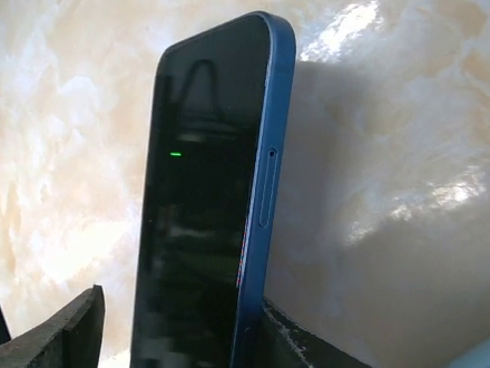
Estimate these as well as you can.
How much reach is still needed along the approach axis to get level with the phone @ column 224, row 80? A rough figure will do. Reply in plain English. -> Ignoring sideways offset, the phone @ column 224, row 80 is ahead of the fingertips along the gripper's axis by 0.03 meters.
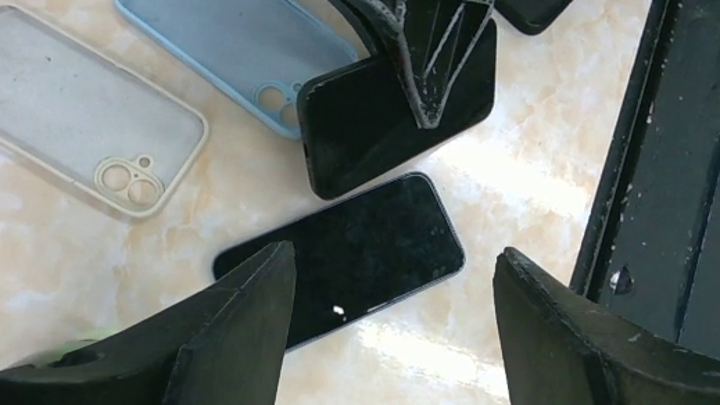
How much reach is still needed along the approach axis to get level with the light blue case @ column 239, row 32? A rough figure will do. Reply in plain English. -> Ignoring sideways offset, the light blue case @ column 239, row 32 is ahead of the fingertips along the gripper's axis by 0.22 meters.
